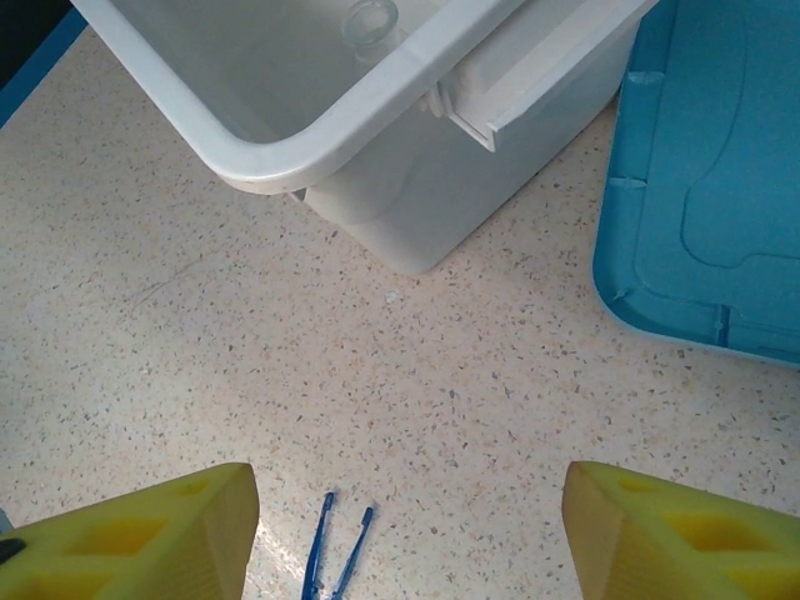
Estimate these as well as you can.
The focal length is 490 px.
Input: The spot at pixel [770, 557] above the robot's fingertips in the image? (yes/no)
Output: No
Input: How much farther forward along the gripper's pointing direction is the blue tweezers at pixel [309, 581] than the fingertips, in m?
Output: 0.105m
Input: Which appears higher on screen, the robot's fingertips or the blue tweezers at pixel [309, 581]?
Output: The robot's fingertips
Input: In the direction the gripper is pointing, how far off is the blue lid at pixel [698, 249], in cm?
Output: 18.2cm
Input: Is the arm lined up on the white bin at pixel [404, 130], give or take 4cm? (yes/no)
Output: No
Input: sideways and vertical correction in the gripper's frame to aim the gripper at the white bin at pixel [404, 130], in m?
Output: Left by 0.001m, up by 0.051m
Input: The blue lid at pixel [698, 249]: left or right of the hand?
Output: Right
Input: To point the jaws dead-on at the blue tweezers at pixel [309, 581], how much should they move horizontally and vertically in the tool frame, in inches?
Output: Left by 2.1in, down by 7.2in
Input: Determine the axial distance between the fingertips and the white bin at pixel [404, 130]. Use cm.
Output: 11.2cm
